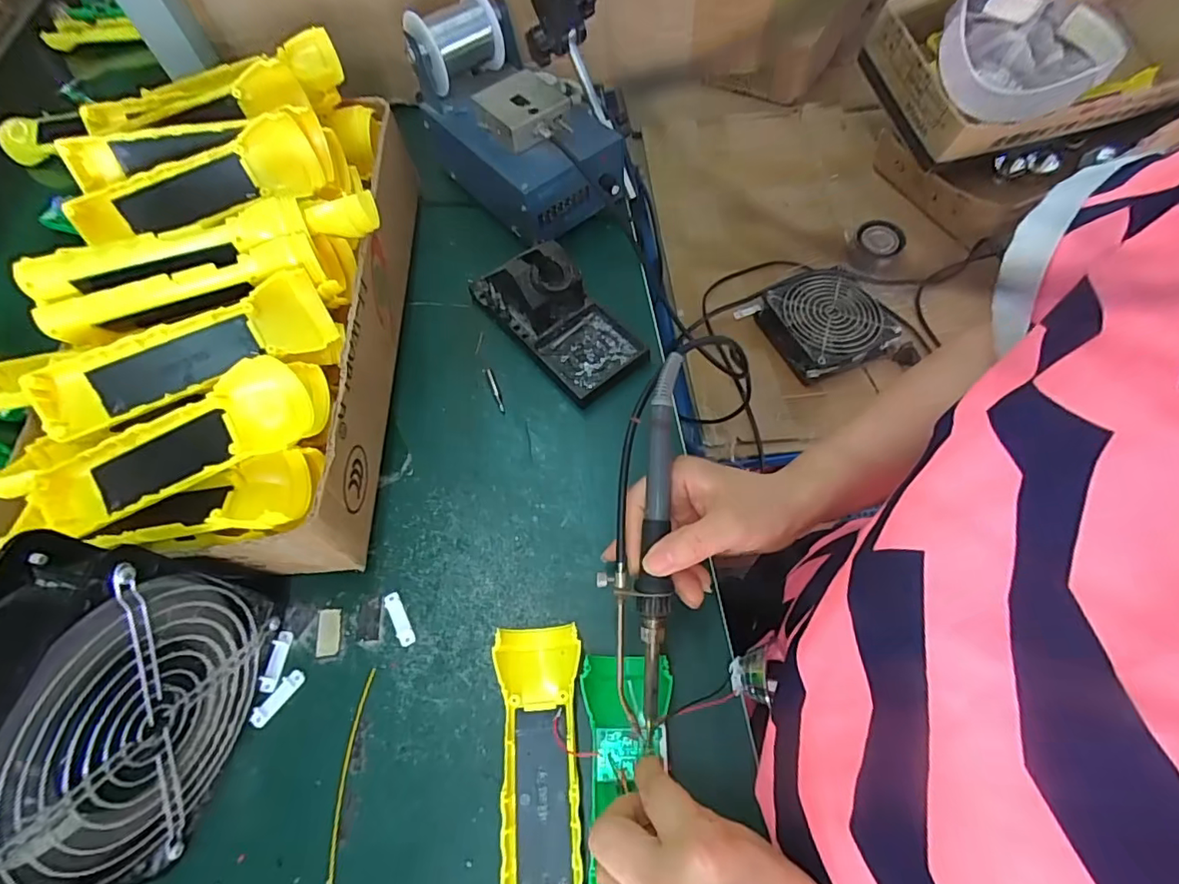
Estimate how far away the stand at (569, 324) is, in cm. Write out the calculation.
Edges: (507, 261), (610, 385)
True size ~ 13.1 cm
Size in pixels = sqrt((610 - 507)**2 + (385 - 261)**2) = 161 px
Focal length ~ 550 px
Distance from the camera = focal length * true size / size in pixels = 550 * 13.1 / 161 = 44.8 cm
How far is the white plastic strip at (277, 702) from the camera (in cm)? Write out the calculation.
Edges: (302, 671), (251, 725)
True size ~ 4.7 cm
Size in pixels = sqrt((302 - 251)**2 + (725 - 671)**2) = 74 px
Distance from the camera = focal length * true size / size in pixels = 550 * 4.7 / 74 = 34.9 cm
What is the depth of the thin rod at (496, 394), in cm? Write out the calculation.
Edges: (487, 368), (504, 414)
True size ~ 4.0 cm
Size in pixels = sqrt((504 - 487)**2 + (414 - 368)**2) = 49 px
Distance from the camera = focal length * true size / size in pixels = 550 * 4.0 / 49 = 44.9 cm
